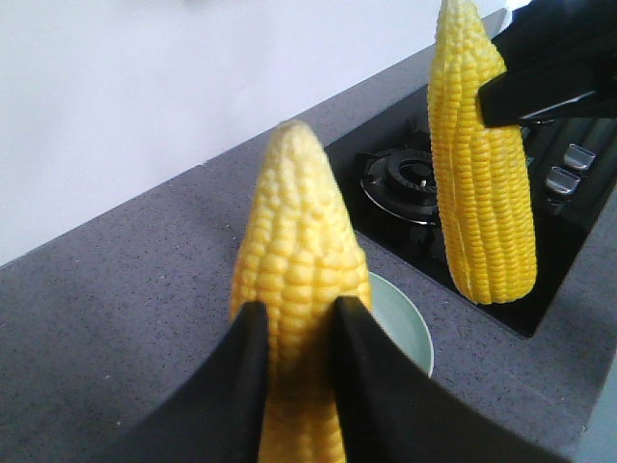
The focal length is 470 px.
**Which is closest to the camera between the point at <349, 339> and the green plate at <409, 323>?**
The nearer one is the point at <349, 339>.

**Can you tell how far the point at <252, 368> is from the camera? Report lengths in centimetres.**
That's 8.5 centimetres.

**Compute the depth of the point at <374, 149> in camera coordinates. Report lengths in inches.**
Roughly 31.0 inches.

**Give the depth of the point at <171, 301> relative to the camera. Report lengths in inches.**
Maybe 21.3 inches.

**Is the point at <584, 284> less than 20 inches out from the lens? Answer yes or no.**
No

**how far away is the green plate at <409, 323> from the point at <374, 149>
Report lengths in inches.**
approx 13.4 inches

